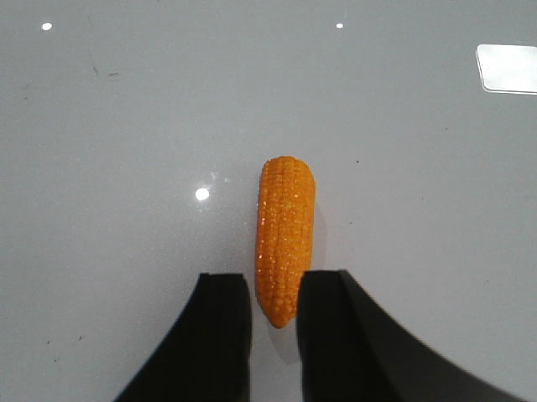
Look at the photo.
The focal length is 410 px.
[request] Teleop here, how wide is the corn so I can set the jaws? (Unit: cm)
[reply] 4.0
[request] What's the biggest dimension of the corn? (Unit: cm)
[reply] 13.2
